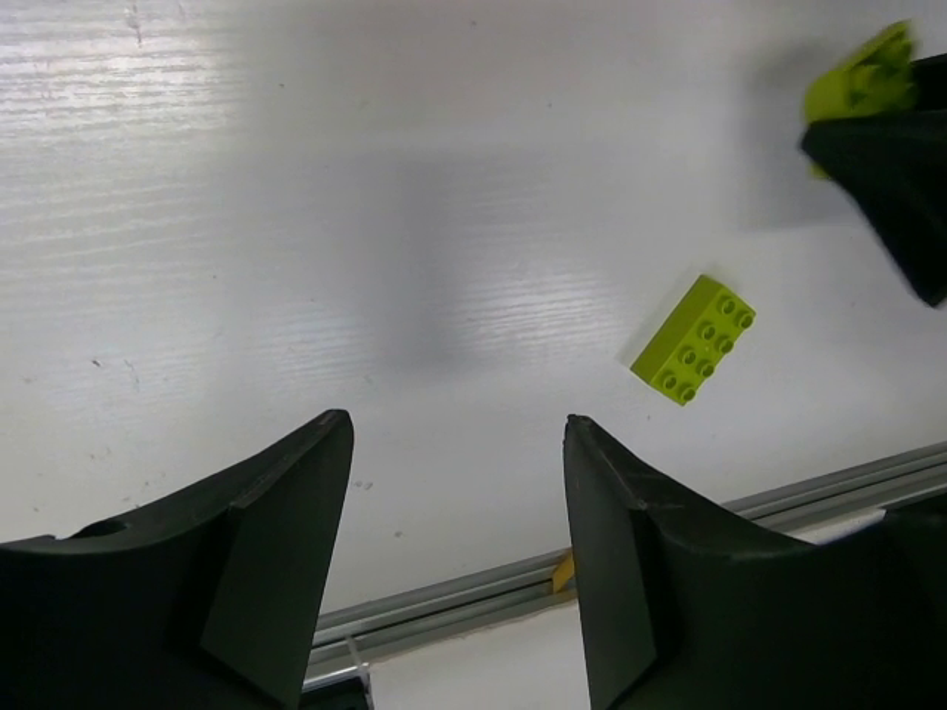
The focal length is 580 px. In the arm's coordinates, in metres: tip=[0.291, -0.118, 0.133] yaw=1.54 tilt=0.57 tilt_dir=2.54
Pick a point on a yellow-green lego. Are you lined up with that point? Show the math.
Yellow-green lego: at (712, 317)
Spot straight below the gripper: (370, 292)
Offset right in the picture ≈ 0.171 m
Offset up in the picture ≈ -0.024 m
Picture right, in the arm's axes = (cos(yaw), sin(yaw)) = (cos(1.54), sin(1.54)) = (0.031, 1.000)
Picture up, in the arm's axes = (-sin(yaw), cos(yaw)) = (-1.000, 0.031)
Move = offset right · picture right + offset up · picture up = 0.171 · (0.031, 1.000) + (-0.024) · (-1.000, 0.031) = (0.029, 0.170) m
New position = tip + move = (0.291, -0.118) + (0.029, 0.170) = (0.320, 0.052) m
Length of the move = √(0.029² + 0.170²) = 0.172 m
Lined up (within 0.02 m)? 0.172 ≥ 0.02, so no
